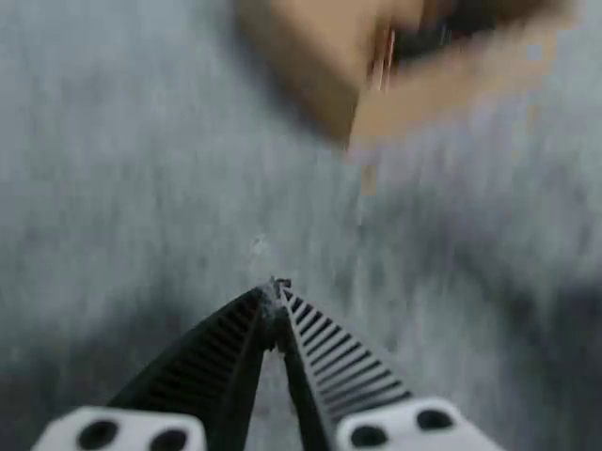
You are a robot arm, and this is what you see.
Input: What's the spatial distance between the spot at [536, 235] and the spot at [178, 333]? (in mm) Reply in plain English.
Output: Straight line: 169 millimeters.
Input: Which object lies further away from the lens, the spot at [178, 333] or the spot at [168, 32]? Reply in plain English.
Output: the spot at [168, 32]
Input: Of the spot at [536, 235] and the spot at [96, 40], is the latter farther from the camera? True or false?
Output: true
